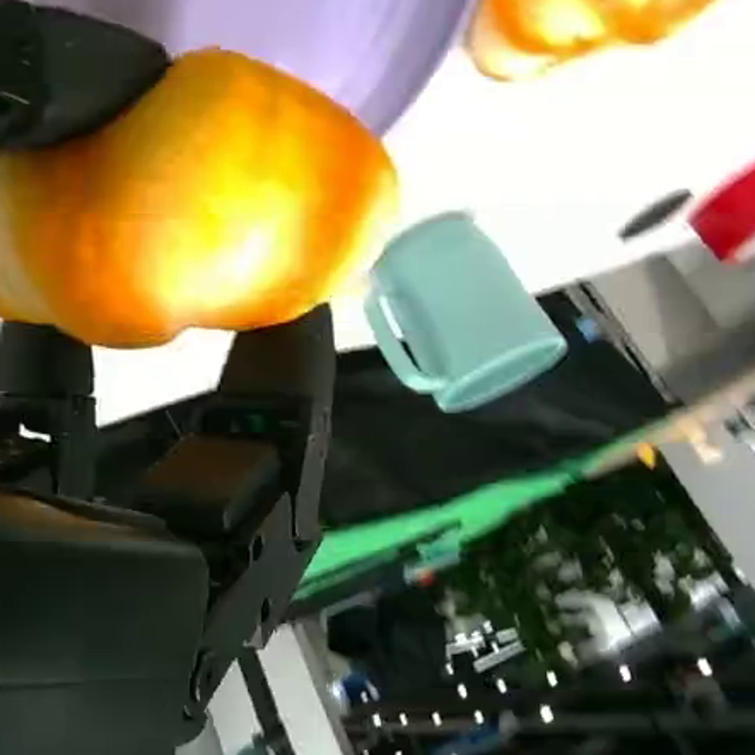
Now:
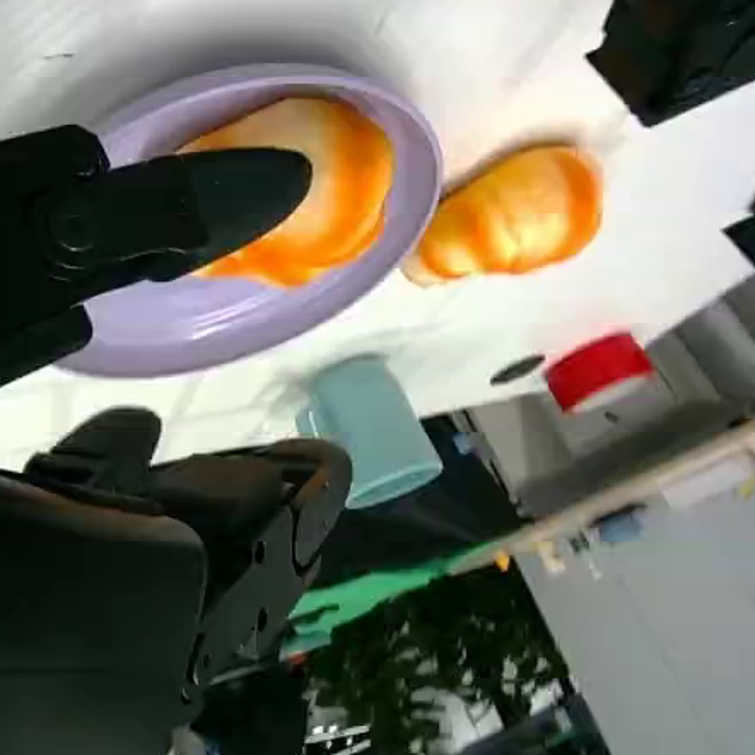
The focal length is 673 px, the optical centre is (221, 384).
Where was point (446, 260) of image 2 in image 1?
[537, 22]
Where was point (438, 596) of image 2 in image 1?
[573, 500]
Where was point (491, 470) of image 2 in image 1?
[625, 354]
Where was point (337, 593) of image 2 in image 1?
[455, 508]
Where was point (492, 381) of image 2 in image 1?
[621, 237]
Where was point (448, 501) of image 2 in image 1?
[575, 393]
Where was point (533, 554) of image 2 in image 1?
[682, 443]
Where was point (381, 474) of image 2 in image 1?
[484, 361]
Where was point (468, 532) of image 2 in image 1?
[603, 425]
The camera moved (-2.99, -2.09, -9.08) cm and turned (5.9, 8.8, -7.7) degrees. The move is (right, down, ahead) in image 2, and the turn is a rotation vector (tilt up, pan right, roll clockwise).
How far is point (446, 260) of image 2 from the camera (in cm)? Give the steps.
Match in image 1: (537, 22)
Lens distortion: small
Without the rotation = (537, 22) rotated by (-5.9, -8.8, 7.7) degrees = (444, 159)
Shift in y = 159 - 260 = -101 px
Pixels from centre = 159 - 384 = -225 px
Depth = (focal length × move down - pixels from centre × move ahead) / shift = (673 × (-2.09) - (-225) × (-9.08)) / (-101) = (-1406.57 - 2043) / (-101) = -3449.57 / (-101) = 34.2 cm
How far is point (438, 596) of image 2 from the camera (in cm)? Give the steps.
Match in image 1: (573, 500)
Lens distortion: small
Without the rotation = (573, 500) rotated by (-5.9, -8.8, 7.7) degrees = (436, 601)
Shift in y = 601 - 596 = 5 px, too small to triangulate
Depth ≈ 369.4 cm
